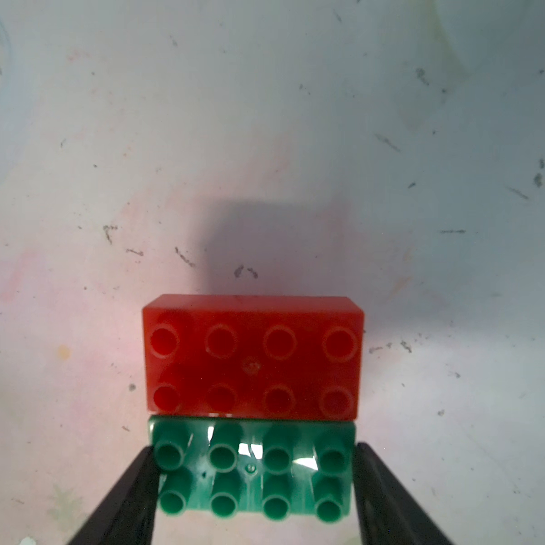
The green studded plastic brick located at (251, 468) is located 3 millimeters from the end effector's fingertips.
